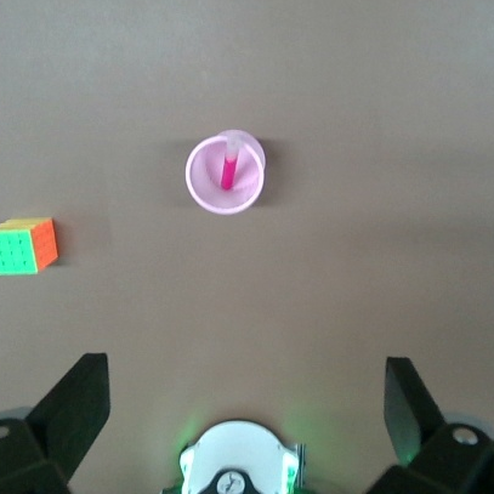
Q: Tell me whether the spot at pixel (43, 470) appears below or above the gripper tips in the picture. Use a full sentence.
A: The spot at pixel (43, 470) appears below the gripper tips in the picture.
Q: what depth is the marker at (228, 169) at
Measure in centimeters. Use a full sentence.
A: From where the picture was taken, the marker at (228, 169) is about 59.7 cm away.
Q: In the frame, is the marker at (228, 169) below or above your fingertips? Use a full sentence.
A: In the frame, the marker at (228, 169) is above the fingertips.
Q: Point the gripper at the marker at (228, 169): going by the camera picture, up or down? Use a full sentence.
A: In the camera picture, the vertical way to aim at the marker at (228, 169) is up.
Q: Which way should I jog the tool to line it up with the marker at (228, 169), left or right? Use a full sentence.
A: With the gripper as reference, the marker at (228, 169) sits to the left.
